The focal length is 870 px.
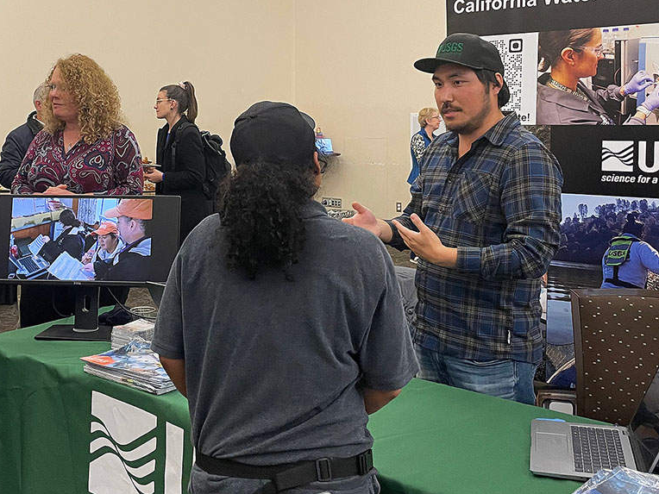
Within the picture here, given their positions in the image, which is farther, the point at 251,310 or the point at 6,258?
the point at 6,258

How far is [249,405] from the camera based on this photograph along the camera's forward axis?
1.28 m

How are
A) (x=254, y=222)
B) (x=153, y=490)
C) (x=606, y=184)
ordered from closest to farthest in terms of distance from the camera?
(x=254, y=222) → (x=153, y=490) → (x=606, y=184)

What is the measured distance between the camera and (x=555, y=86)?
349 centimetres

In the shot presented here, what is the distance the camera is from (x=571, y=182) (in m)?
3.49

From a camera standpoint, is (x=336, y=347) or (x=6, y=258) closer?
(x=336, y=347)

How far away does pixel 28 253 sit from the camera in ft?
8.09

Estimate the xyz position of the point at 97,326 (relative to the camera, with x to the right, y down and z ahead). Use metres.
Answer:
(-0.69, 0.23, 2.53)

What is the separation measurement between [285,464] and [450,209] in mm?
1063

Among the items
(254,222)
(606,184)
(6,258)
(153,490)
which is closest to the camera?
(254,222)

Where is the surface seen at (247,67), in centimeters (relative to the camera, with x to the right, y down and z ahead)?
(-85, -185, 890)

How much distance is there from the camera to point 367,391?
4.56 ft

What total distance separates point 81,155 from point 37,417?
125 centimetres

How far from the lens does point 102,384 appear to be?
209 cm

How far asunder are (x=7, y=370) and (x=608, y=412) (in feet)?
5.11

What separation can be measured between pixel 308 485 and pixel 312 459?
0.04m

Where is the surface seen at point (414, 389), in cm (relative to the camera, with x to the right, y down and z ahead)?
(20, 33, 205)

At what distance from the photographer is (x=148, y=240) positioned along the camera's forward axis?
246 centimetres

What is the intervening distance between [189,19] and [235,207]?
24.2 feet

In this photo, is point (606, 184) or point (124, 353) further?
point (606, 184)

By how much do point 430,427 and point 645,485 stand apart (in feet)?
1.55

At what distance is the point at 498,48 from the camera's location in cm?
358

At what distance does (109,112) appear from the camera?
10.5 ft
